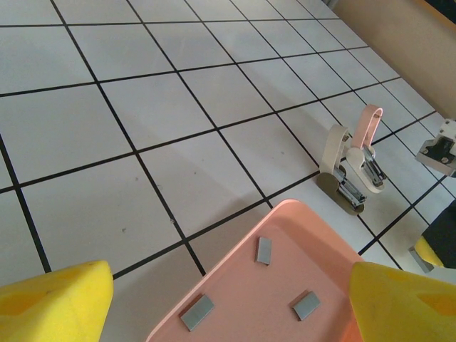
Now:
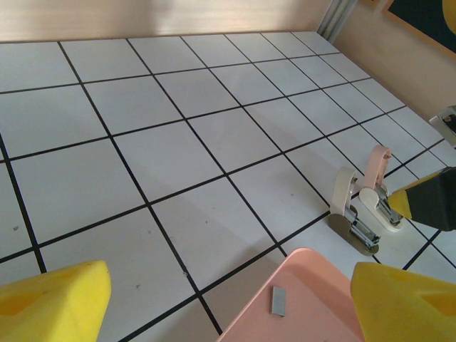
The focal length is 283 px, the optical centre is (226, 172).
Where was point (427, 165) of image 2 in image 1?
[417, 136]
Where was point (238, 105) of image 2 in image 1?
[232, 61]
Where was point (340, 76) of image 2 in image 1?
[337, 42]
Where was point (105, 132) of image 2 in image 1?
[91, 77]
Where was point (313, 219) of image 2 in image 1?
[302, 178]
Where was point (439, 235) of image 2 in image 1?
[422, 201]
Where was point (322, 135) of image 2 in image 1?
[316, 98]
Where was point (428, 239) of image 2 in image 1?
[411, 203]
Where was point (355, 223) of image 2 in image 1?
[343, 182]
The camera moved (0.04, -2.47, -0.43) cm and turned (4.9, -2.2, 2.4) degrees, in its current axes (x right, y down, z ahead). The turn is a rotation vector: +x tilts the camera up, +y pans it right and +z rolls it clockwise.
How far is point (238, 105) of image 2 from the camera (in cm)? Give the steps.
Match in image 1: (232, 61)
Lens distortion: small
With the camera's turn undone = (232, 61) rotated by (-4.9, 2.2, -2.4) degrees = (239, 88)
Disparity in y = 88 − 105 = -17 px
Pixels from centre = 88 − 172 = -84 px
Depth = (focal length × move down − pixels from centre × move ahead) / disparity = (283 × (-2.47) − (-84) × (-0.43)) / (-17) = (-699.01 − 36.12) / (-17) = -735.13 / (-17) = 43.2 cm
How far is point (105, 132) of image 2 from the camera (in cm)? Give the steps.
Match in image 1: (91, 77)
Lens distortion: small
With the camera's turn undone = (91, 77) rotated by (-4.9, 2.2, -2.4) degrees = (104, 110)
Disparity in y = 110 − 132 = -22 px
Pixels from centre = 110 − 172 = -62 px
Depth = (focal length × move down − pixels from centre × move ahead) / disparity = (283 × (-2.47) − (-62) × (-0.43)) / (-22) = (-699.01 − 26.66) / (-22) = -725.67 / (-22) = 33.0 cm
